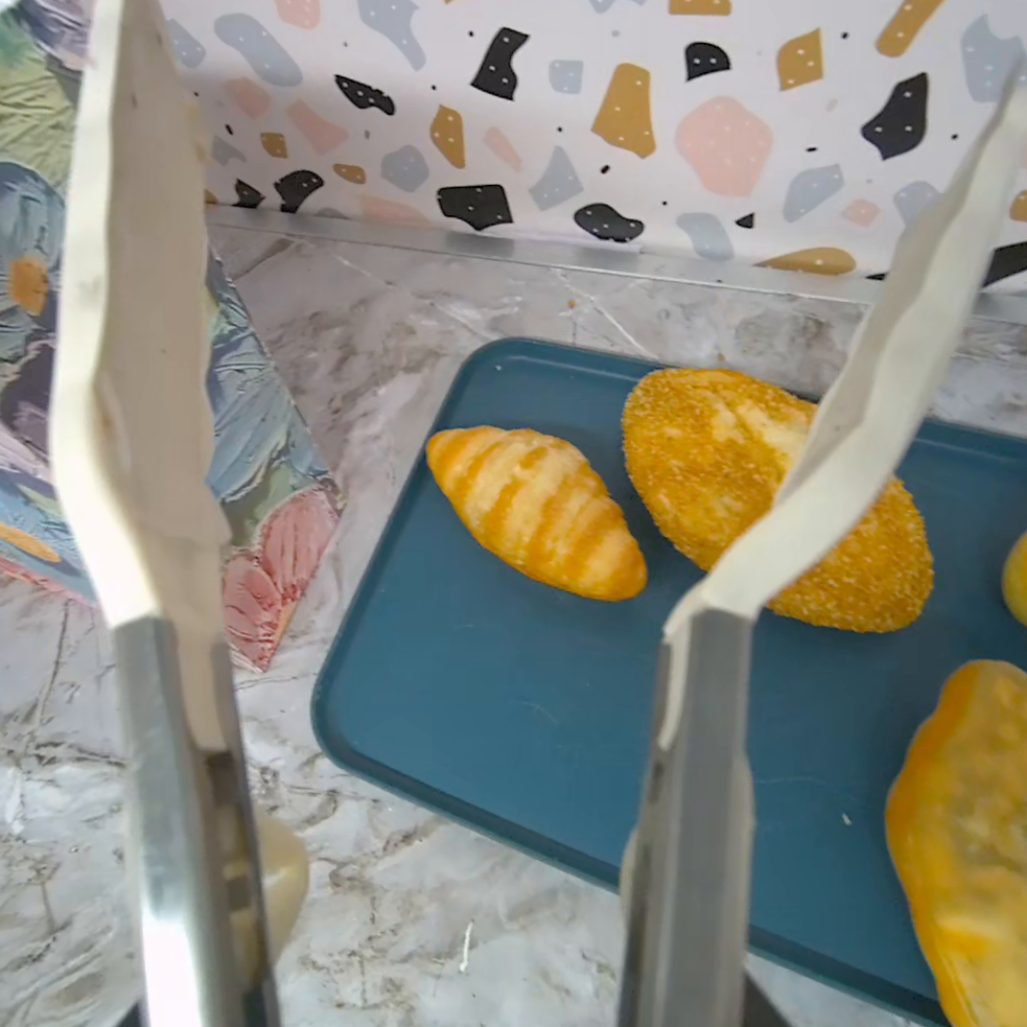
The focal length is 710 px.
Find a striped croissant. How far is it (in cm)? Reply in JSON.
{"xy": [531, 511], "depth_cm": 34.8}
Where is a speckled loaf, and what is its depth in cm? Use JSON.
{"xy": [865, 574], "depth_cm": 31.4}
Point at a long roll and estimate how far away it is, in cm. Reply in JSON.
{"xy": [990, 856], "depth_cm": 25.9}
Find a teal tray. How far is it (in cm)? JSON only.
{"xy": [494, 715], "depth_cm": 35.0}
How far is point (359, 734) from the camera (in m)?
0.36
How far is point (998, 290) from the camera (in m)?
0.44
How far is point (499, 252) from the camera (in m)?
0.51
